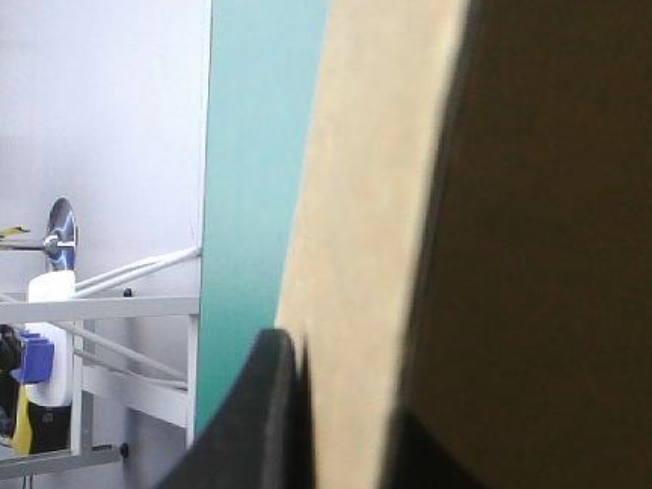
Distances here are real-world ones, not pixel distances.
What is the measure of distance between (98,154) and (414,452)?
298.9 cm

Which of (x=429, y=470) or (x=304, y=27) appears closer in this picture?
(x=429, y=470)

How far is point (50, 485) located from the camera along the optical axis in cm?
311.6

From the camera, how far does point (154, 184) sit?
2.520 metres

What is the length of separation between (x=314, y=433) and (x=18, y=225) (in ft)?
12.724

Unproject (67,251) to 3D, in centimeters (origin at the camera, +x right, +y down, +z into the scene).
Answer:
(-108.5, 2.8, 311.5)

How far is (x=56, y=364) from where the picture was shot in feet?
8.378

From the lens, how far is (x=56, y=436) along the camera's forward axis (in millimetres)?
2761

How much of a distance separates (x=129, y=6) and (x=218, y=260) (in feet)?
8.082

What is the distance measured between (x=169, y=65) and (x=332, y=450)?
98.54 inches

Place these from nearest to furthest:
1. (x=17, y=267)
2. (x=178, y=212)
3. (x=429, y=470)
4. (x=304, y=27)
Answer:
1. (x=429, y=470)
2. (x=304, y=27)
3. (x=178, y=212)
4. (x=17, y=267)

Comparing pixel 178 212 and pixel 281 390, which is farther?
pixel 178 212

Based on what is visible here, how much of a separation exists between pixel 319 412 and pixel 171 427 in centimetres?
242.3

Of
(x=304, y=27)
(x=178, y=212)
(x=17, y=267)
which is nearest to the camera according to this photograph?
(x=304, y=27)

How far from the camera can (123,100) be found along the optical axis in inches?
107.92

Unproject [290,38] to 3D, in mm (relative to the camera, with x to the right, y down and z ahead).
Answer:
(-22, -127, 452)

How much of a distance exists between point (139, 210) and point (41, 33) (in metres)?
1.456

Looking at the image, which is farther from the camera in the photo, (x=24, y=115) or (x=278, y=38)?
(x=24, y=115)

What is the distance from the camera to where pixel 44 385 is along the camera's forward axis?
257.0 cm

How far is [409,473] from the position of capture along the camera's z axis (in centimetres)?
7.9

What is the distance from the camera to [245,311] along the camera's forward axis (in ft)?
1.604

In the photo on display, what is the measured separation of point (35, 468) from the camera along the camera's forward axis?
254.5cm

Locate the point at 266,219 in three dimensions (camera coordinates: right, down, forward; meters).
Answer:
(-0.038, -0.016, 0.473)
